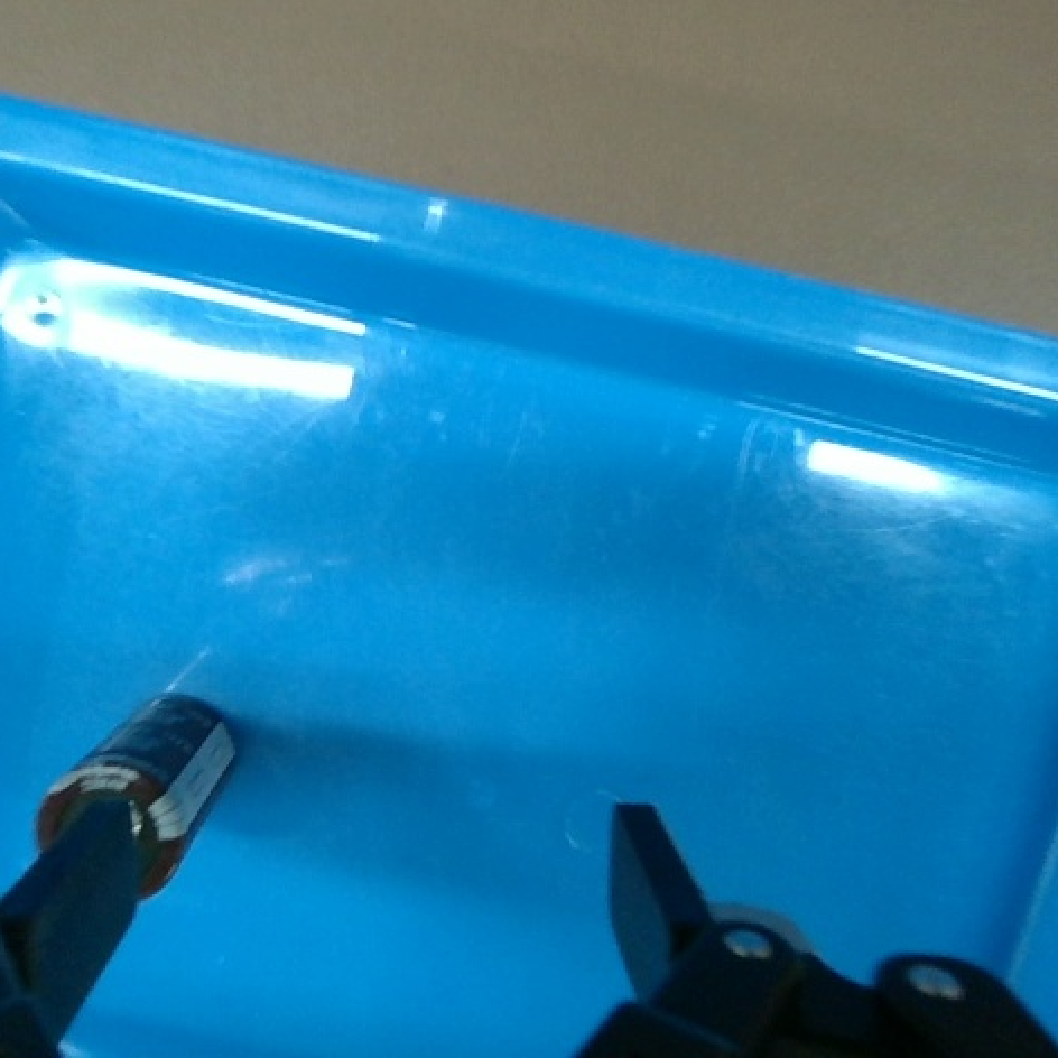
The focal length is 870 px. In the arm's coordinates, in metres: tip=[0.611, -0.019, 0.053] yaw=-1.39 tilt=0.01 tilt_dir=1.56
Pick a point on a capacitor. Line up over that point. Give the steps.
Capacitor: pixel (160, 769)
Where the gripper would land: (387, 760)
Offset right in the image ≈ -0.043 m
Offset up in the image ≈ 0.013 m
Image right, in the arm's axes = (cos(yaw), sin(yaw)) = (cos(-1.39), sin(-1.39)) = (0.180, -0.984)
Image up, in the arm's axes = (-sin(yaw), cos(yaw)) = (0.984, 0.180)
Move = offset right × image right + offset up × image up = -0.043 × (0.180, -0.984) + 0.013 × (0.984, 0.180) = (0.005, 0.045) m
Target = tip + move = (0.611, -0.019) + (0.005, 0.045) = (0.616, 0.026) m
Distance to move = √(0.005² + 0.045²) = 0.045 m
Already lined up (within 0.02 m)? 0.045 ≥ 0.02, so no
